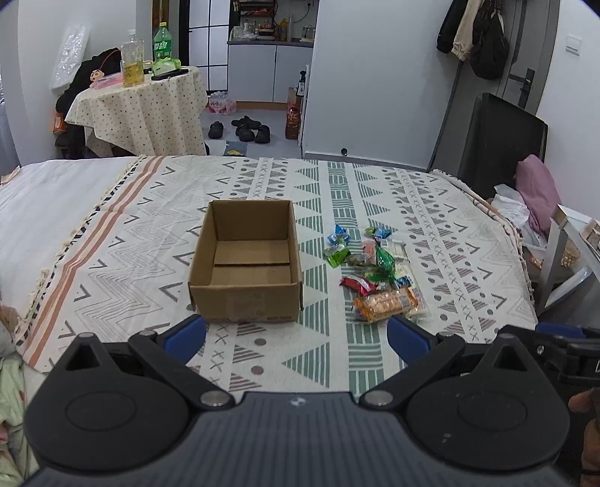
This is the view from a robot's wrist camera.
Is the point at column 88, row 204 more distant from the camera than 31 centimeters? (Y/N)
Y
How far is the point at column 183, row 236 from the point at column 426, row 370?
55.3 centimeters
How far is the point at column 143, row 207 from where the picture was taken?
62.0 centimeters
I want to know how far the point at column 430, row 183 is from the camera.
79.8 centimeters
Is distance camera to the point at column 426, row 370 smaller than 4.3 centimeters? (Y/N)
N
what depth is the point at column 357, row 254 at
51.2 centimeters
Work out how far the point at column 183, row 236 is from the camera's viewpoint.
54.6 centimeters
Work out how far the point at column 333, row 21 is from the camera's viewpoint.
121.6 centimeters
